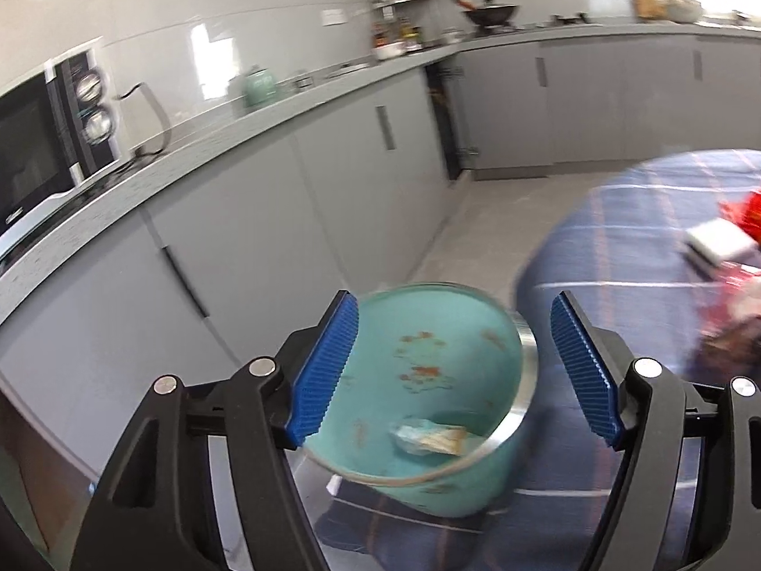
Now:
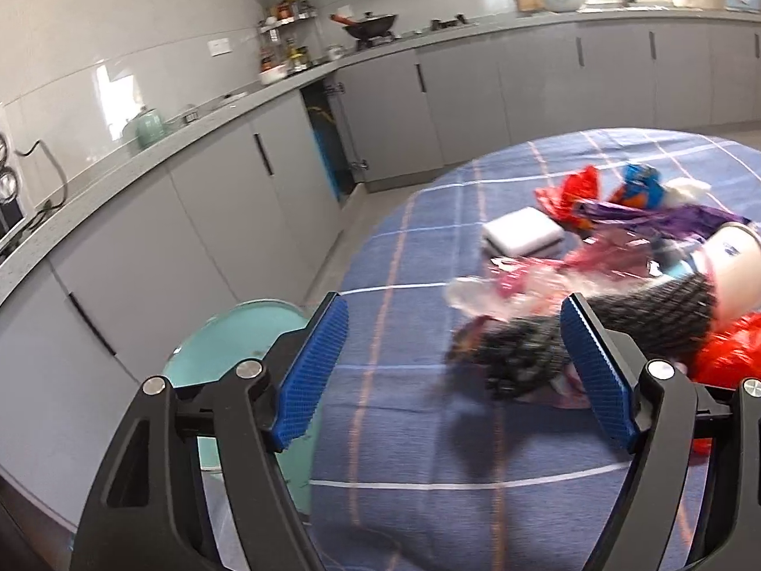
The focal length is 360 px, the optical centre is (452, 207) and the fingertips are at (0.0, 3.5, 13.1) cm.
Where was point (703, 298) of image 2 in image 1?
out of view
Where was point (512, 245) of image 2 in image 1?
[720, 252]
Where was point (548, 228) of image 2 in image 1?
[745, 241]
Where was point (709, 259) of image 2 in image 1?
out of view
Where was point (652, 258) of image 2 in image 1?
out of view
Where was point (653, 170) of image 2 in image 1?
out of view
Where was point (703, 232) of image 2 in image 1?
out of view
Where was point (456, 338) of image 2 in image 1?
[711, 337]
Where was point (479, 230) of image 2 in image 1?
[675, 235]
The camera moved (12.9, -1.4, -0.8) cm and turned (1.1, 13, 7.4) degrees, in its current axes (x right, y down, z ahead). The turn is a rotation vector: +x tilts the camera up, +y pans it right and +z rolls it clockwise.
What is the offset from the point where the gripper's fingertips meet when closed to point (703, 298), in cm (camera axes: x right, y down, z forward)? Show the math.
Same point in image 1: out of view, so can't triangulate
Depth by eye ~ 14.0 cm
Right of the camera ~ 12.3 cm
Down from the camera ~ 4.4 cm
Offset = (right, down, depth) - fingertips = (12.3, 4.4, 14.0) - (0.0, 3.5, 13.1) = (12.3, 0.9, 0.9) cm
Between the fingers? no
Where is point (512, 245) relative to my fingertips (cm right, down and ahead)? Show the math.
Same point in image 1: (720, 252)
Lens distortion: too large to triangulate
Depth by eye ~ 31.1 cm
Right of the camera = (x - centre x) * depth / focal length = (512 - 452) * 31.1 / 360 = 5.2 cm
Down from the camera = (y - centre y) * depth / focal length = (245 - 207) * 31.1 / 360 = 3.3 cm
Offset = (right, down, depth) - fingertips = (5.2, 3.3, 31.1) - (0.0, 3.5, 13.1) = (5.2, -0.2, 18.0) cm
Between the fingers? no
